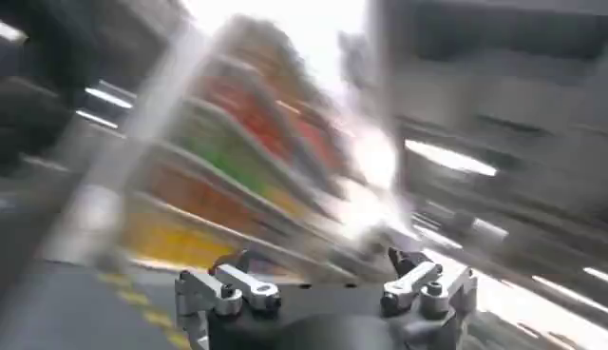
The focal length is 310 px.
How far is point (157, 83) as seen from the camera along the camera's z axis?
90.9 cm

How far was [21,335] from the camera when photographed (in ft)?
1.89

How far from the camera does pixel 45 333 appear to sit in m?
0.61
